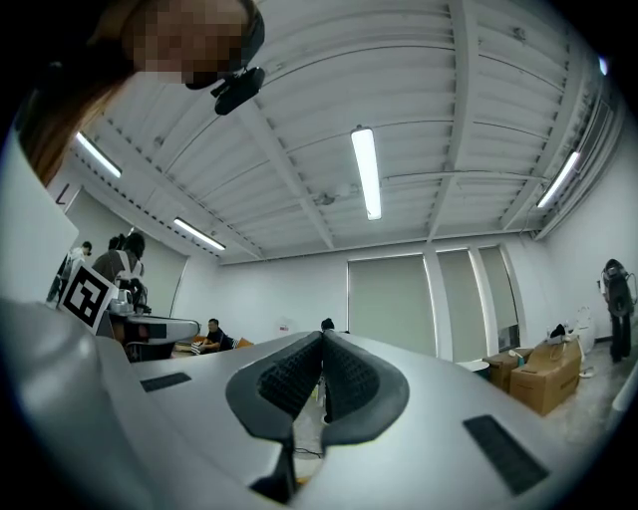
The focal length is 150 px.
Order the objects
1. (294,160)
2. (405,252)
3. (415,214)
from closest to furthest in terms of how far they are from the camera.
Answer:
(294,160)
(415,214)
(405,252)

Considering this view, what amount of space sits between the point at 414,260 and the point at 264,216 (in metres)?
3.82

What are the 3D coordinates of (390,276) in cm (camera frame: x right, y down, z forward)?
(179.5, 56.4, 358.8)

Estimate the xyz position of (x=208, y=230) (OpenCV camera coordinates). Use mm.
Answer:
(-3093, -662, 3640)

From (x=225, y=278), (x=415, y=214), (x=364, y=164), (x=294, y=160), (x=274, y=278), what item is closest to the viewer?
(x=364, y=164)

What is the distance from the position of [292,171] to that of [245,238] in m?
2.77

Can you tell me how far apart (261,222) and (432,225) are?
154.01 inches

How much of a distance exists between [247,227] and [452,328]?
5503mm

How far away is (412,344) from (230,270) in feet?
20.75

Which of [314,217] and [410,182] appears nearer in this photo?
[410,182]

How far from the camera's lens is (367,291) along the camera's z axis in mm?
3664

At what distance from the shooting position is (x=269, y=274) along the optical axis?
4.70m

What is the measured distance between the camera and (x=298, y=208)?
2.99m

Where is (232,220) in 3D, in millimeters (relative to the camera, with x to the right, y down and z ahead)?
(-2115, -822, 3340)

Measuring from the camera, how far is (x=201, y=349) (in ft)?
9.32

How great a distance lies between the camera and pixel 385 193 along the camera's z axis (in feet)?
8.18

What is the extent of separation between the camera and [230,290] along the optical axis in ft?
16.35

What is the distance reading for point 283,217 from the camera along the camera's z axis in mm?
3278

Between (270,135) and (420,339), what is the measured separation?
15.191 ft

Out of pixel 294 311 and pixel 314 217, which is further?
pixel 294 311

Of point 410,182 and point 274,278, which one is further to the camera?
point 274,278

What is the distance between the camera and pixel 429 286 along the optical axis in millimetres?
3118

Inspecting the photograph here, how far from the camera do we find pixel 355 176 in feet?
7.33
